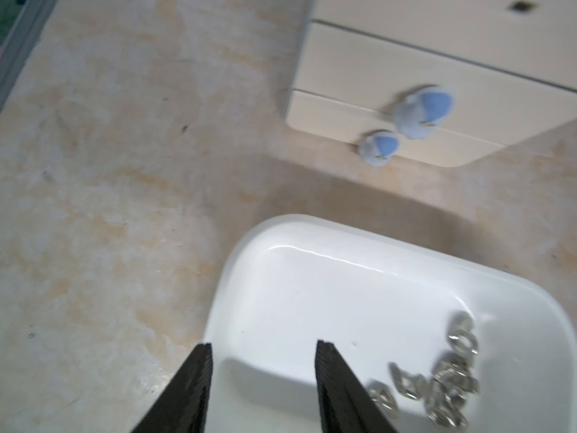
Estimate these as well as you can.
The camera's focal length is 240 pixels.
| depth at the spot at pixel (117, 214) | 20.4cm |
| the spot at pixel (335, 53) to the spot at pixel (386, 313) dist | 19.6cm |
| estimated 3D distance, the spot at pixel (453, 331) to the spot at pixel (117, 214) | 31.8cm |
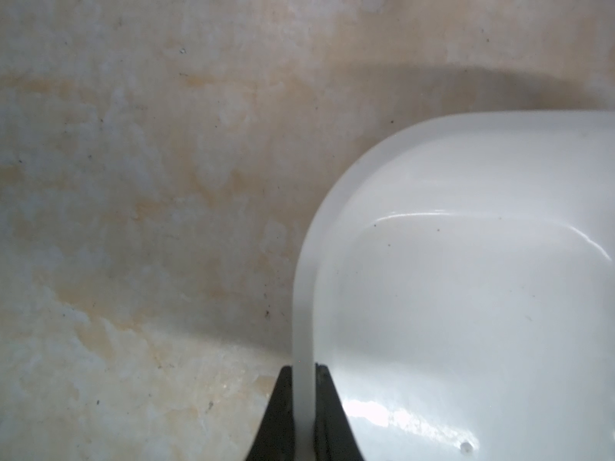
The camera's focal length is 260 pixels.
| depth at the spot at pixel (128, 383) | 13.7cm |
| the spot at pixel (289, 92) to the spot at pixel (29, 370) dist | 19.9cm |
| estimated 3D distance, the spot at pixel (155, 254) to the spot at pixel (128, 383) | 6.6cm |
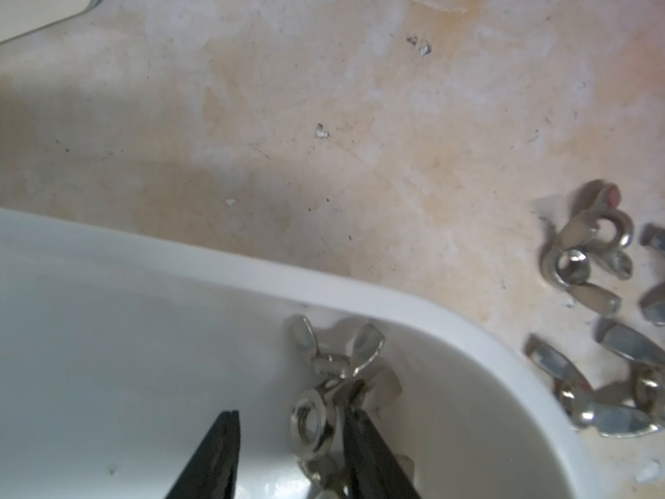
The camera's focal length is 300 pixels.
| depth at the spot at pixel (305, 178) | 12.3cm |
| the spot at pixel (547, 234) to the spot at pixel (605, 92) dist | 6.0cm |
| estimated 3D distance, the spot at pixel (305, 178) to the spot at pixel (102, 121) | 8.7cm |
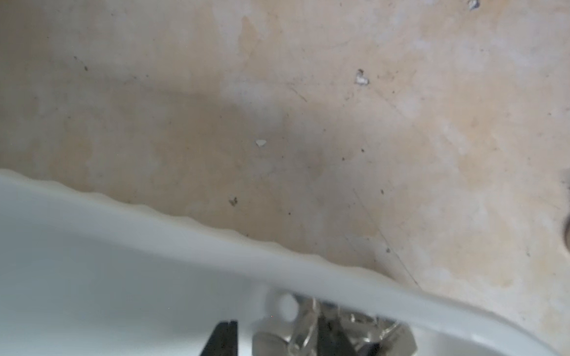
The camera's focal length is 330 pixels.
| depth at the spot at pixel (214, 132) | 12.4cm |
| the spot at pixel (214, 132) to the spot at pixel (259, 143) dist | 1.7cm |
| estimated 3D distance, the spot at pixel (21, 49) to the spot at pixel (51, 118) | 2.7cm |
